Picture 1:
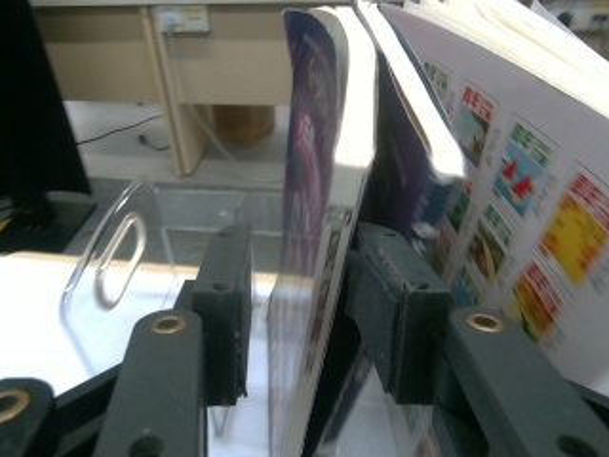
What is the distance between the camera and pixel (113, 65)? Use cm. 145 cm
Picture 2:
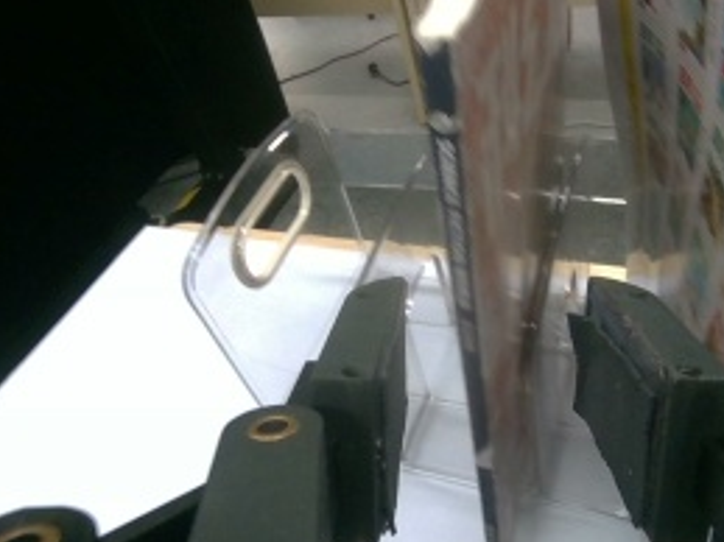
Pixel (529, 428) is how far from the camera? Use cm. 26 cm
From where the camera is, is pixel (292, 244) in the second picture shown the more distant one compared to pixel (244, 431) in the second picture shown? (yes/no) yes
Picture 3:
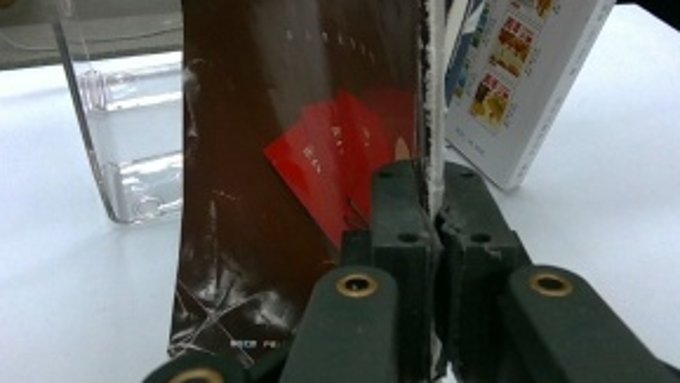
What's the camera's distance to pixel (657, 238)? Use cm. 30 cm
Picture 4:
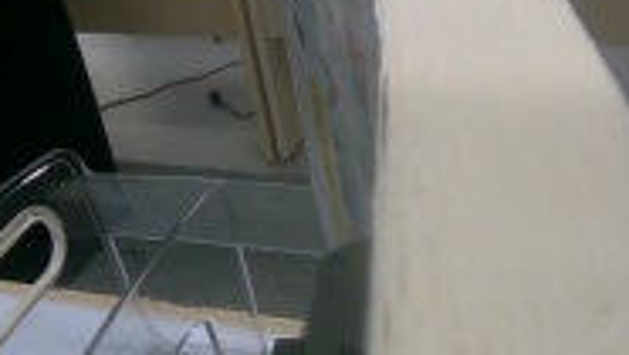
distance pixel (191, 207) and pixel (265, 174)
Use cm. 143 cm
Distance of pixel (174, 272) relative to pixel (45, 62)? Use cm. 119 cm
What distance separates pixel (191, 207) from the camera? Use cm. 38 cm
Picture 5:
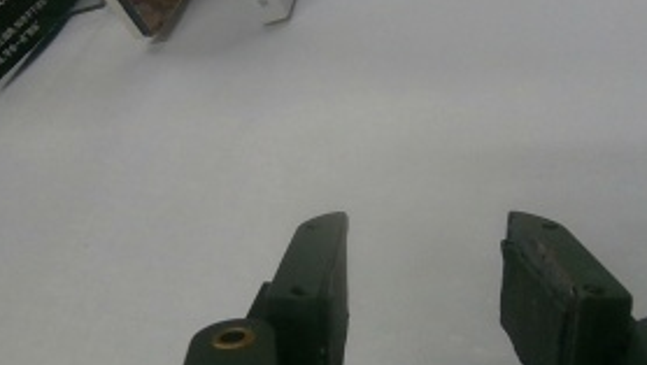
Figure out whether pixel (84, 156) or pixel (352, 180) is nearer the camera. pixel (352, 180)
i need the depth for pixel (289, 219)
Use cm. 19 cm
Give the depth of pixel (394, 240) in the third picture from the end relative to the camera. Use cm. 8 cm
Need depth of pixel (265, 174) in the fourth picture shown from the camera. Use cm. 180 cm
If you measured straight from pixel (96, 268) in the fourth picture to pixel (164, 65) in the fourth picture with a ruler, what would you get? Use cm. 206 cm
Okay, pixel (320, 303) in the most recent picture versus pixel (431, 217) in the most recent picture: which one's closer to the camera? pixel (320, 303) in the most recent picture
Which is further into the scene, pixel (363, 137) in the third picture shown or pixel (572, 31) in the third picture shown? pixel (572, 31) in the third picture shown
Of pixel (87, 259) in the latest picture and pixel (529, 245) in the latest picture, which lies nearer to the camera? pixel (529, 245) in the latest picture
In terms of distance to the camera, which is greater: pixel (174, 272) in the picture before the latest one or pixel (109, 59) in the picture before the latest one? pixel (109, 59) in the picture before the latest one
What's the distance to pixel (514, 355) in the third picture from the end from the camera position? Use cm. 7 cm
